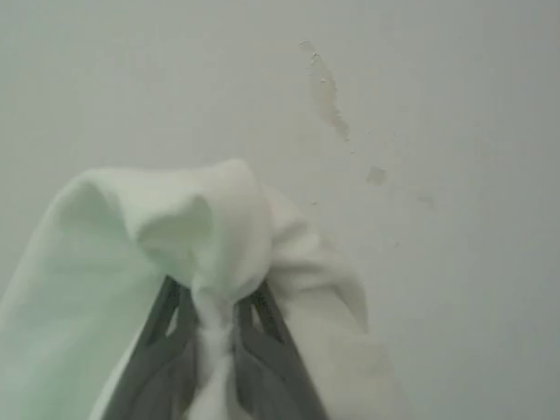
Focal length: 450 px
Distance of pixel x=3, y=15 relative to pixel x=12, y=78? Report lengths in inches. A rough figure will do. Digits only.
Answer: 2
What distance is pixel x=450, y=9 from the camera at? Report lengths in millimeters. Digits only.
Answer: 353
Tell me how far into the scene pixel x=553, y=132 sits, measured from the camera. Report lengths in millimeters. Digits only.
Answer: 365
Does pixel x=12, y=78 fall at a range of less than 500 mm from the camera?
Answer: yes
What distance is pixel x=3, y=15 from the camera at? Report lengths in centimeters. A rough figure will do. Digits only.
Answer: 31
